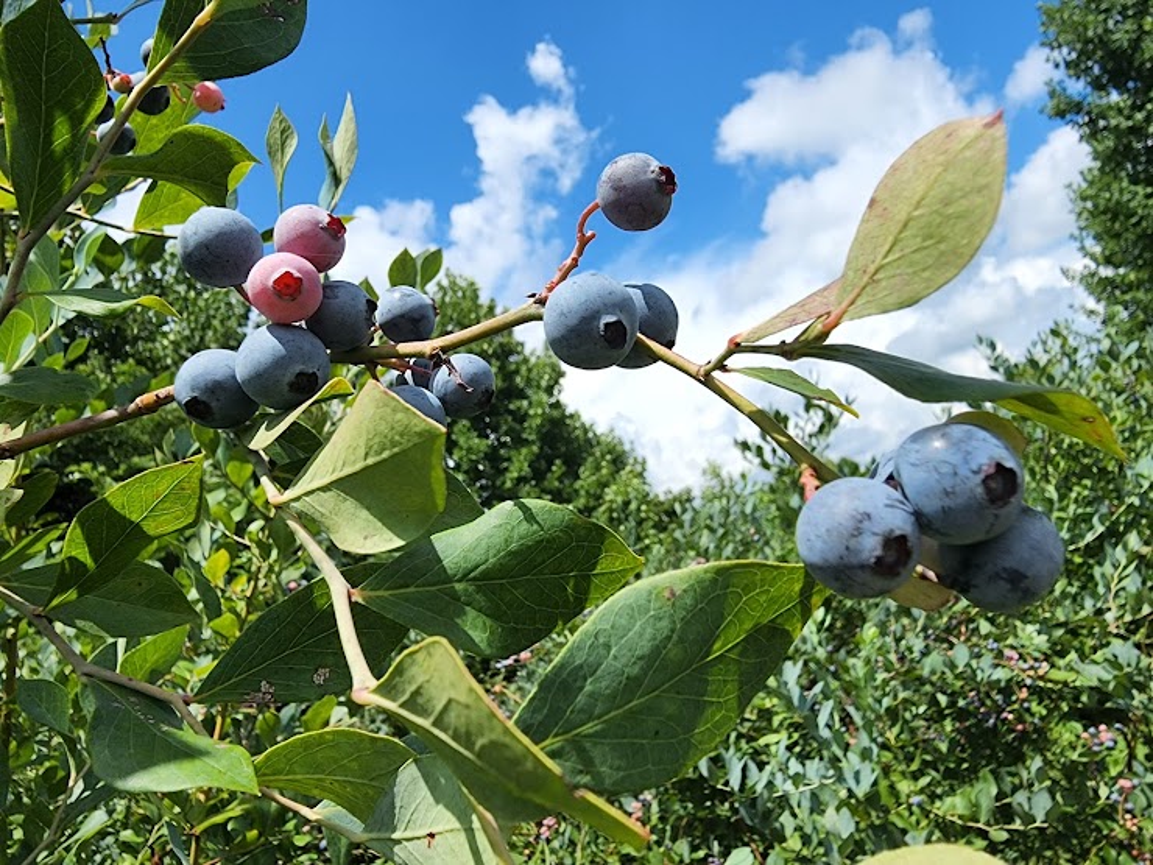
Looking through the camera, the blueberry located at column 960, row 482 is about 6.0 inches away.
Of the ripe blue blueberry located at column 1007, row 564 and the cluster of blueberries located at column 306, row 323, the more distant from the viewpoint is the cluster of blueberries.
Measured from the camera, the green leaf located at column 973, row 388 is 6.0 inches away.
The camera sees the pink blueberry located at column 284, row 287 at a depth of 7.8 inches.
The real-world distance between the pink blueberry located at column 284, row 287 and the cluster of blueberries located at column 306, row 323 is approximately 0.5 inches.
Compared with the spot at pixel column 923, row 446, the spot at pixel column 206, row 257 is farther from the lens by 2.2 inches.
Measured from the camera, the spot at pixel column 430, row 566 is 7.1 inches away.
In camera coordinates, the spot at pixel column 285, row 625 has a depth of 7.9 inches.
